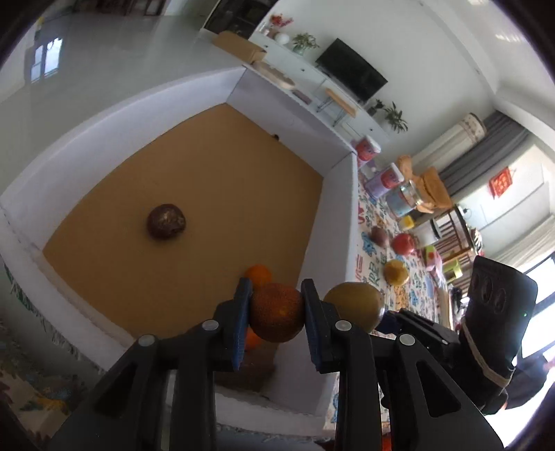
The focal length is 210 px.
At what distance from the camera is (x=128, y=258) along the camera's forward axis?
178 mm

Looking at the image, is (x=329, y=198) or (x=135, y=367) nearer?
(x=135, y=367)

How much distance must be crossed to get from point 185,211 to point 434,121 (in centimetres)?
324.3

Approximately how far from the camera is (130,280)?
17.0 cm

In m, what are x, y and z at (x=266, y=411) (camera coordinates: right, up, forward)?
(-0.005, -0.118, 0.102)

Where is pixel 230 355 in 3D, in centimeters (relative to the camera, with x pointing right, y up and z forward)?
(-1.5, -4.3, 6.3)

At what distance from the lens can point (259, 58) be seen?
6.530ft

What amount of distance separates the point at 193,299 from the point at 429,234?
2.507 ft

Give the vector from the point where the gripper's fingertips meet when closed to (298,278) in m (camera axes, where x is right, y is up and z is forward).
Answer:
(0.034, -0.033, 0.161)

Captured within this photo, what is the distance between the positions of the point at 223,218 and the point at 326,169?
280mm

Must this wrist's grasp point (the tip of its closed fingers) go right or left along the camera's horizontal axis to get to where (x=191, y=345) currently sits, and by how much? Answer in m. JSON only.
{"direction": "left", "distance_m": 0.029}

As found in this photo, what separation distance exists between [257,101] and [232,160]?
0.161 metres

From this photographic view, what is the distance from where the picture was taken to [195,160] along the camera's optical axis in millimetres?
282

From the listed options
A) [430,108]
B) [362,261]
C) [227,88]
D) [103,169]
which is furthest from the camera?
[430,108]

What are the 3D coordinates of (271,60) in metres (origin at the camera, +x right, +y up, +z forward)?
(-0.041, 2.160, 2.112)

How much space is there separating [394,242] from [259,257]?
17.55 inches

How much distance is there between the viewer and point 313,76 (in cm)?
214.6

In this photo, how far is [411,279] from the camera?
54.5 cm

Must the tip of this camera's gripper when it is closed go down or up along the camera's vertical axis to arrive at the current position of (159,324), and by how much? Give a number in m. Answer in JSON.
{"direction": "down", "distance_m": 0.055}

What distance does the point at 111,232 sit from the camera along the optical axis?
0.176 meters

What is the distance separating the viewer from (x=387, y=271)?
436mm

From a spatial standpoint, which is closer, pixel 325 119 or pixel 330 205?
pixel 330 205

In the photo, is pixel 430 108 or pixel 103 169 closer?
pixel 103 169

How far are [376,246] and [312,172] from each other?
24.0cm

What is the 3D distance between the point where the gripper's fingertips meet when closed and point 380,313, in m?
0.079

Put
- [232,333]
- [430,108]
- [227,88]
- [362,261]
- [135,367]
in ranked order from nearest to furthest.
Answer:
[135,367]
[232,333]
[227,88]
[362,261]
[430,108]

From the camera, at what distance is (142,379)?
43mm
